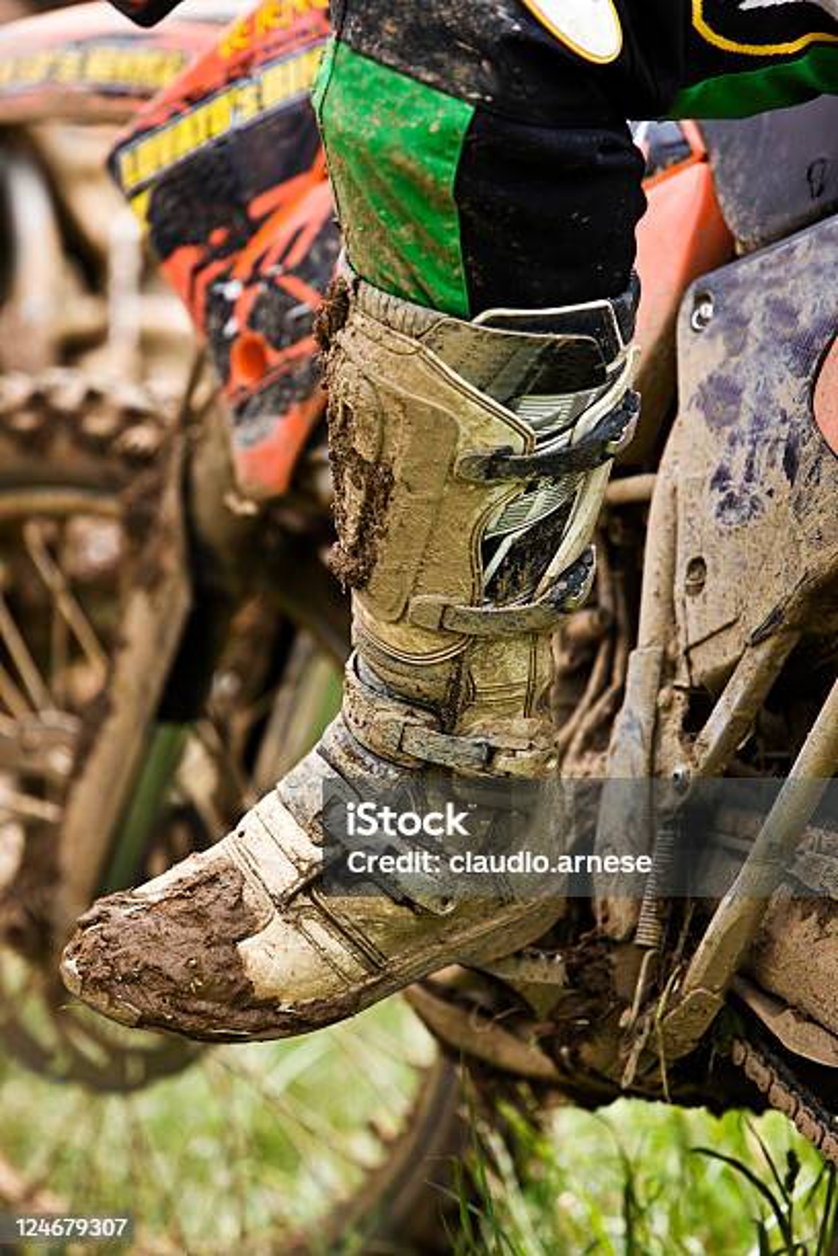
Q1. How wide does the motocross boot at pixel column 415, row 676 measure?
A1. around 10 cm

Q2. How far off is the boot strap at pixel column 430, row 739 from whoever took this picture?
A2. around 152 cm

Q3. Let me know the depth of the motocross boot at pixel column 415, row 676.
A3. around 152 cm

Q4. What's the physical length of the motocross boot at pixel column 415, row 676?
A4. around 36 cm

